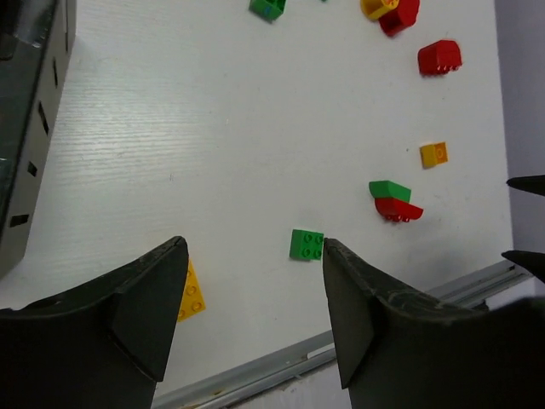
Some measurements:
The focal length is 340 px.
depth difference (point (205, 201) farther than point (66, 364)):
274 millimeters
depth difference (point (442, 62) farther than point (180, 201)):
164 millimeters
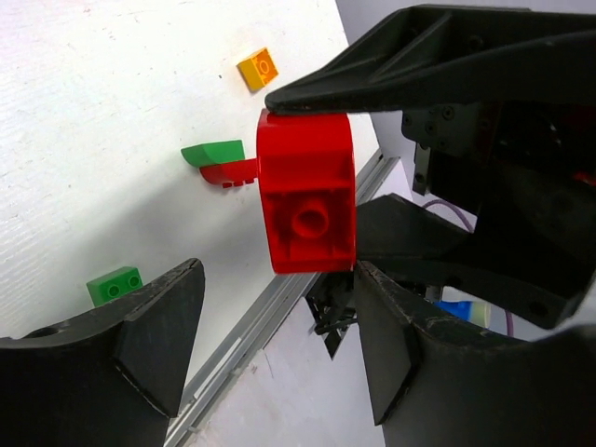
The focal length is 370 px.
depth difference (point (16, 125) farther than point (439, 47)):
93 millimeters
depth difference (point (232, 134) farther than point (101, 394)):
309 millimeters
